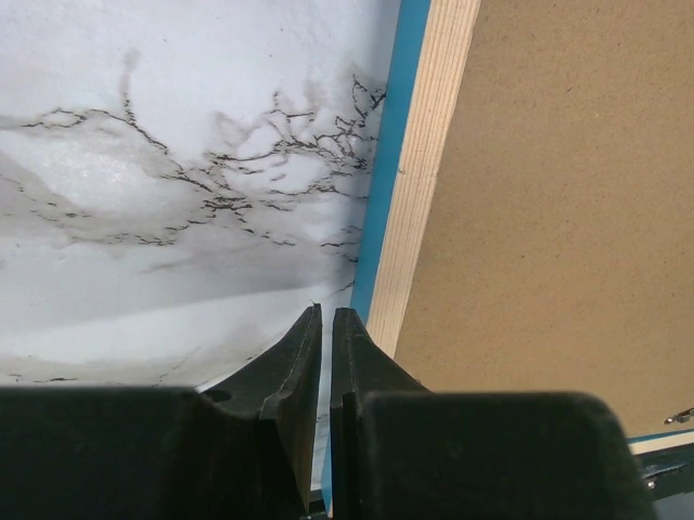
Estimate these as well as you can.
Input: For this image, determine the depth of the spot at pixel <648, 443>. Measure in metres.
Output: Roughly 0.299 metres.
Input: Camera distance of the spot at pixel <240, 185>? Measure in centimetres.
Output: Roughly 13.8 centimetres.
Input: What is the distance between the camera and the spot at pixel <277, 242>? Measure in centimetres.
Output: I'd say 15.2 centimetres.
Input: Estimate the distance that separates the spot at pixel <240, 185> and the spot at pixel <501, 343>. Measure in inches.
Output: 5.4 inches
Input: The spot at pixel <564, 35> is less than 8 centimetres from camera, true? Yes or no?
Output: no
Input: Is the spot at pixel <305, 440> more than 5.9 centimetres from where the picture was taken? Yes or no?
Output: yes
